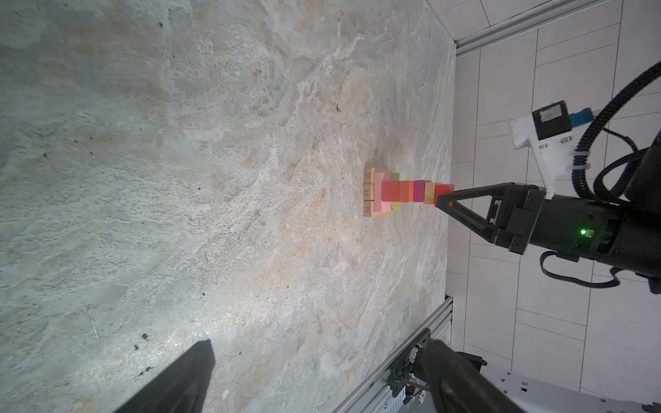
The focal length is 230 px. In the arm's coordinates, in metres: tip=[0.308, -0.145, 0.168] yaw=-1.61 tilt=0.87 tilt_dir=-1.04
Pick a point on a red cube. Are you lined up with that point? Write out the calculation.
Red cube: at (443, 190)
Spot straight below the gripper: (189, 276)
Offset right in the image ≈ 0.322 m
Offset up in the image ≈ 0.082 m
Image right, in the arm's axes = (cos(yaw), sin(yaw)) = (cos(-1.61), sin(-1.61)) = (-0.039, -0.999)
Image up, in the arm's axes = (-sin(yaw), cos(yaw)) = (0.999, -0.039)
Move = offset right * image right + offset up * image up = 0.322 * (-0.039, -0.999) + 0.082 * (0.999, -0.039) = (0.069, -0.325) m
Target = tip + move = (0.308, -0.145) + (0.069, -0.325) = (0.377, -0.470) m
Distance to move = sqrt(0.069^2 + (-0.325)^2) = 0.332 m
Lined up (within 0.02 m)? 0.332 >= 0.02, so no
